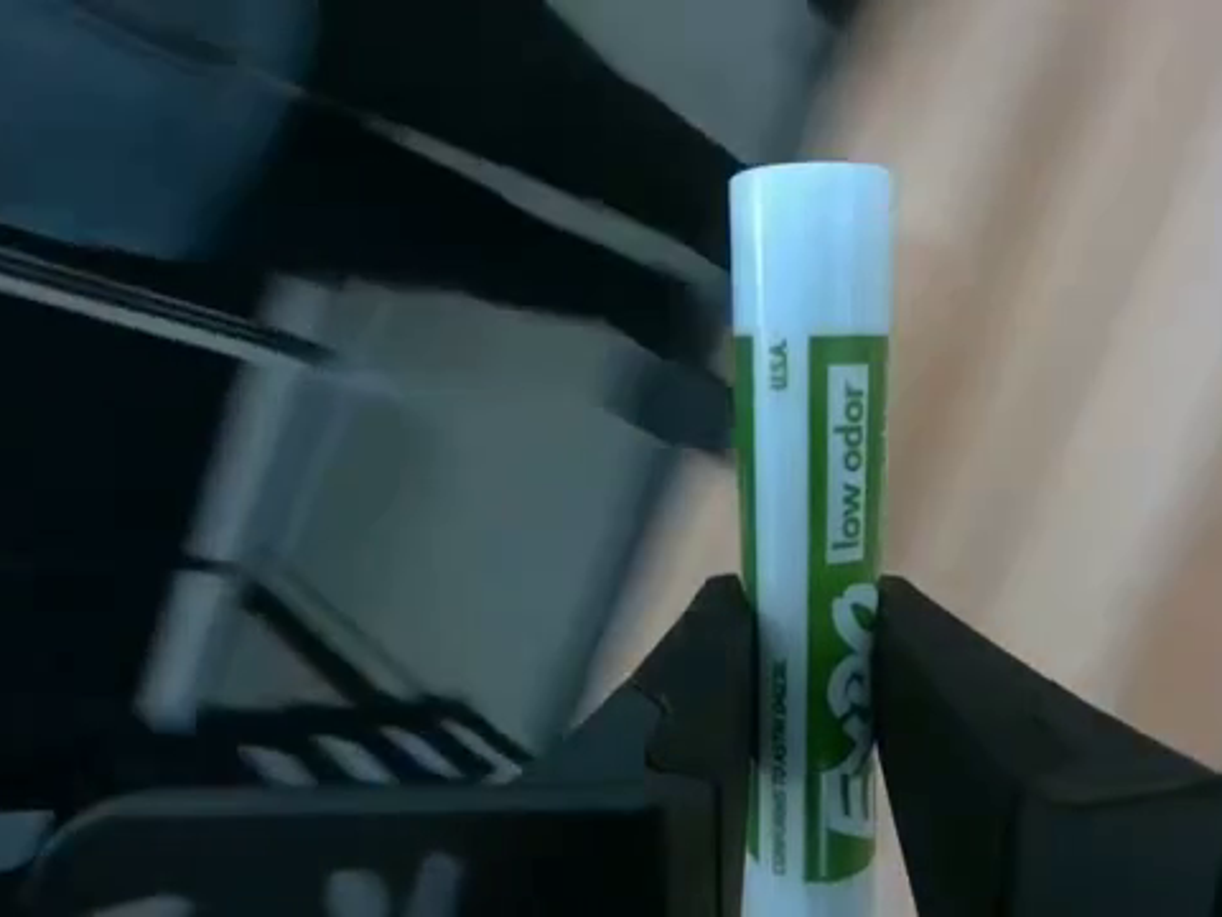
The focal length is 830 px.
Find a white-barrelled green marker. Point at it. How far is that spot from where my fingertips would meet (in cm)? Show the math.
Where the fingertips would meet: at (809, 604), depth ≈ 10.9 cm
White-barrelled green marker: at (813, 205), depth ≈ 8.2 cm
Ahead = object depth - fingertip depth = 8.2 - 10.9 = -2.7 cm
Right of the fingertips ≈ -0.2 cm
Down from the fingertips ≈ -4.4 cm
Total distance = sqrt(ahead^2 + right^2 + down^2) = sqrt((-2.7)^2 + (-0.2)^2 + (-4.4)^2) = 5.2 cm
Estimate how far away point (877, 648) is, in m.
0.09
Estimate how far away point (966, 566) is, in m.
0.22
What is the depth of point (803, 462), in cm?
8.7
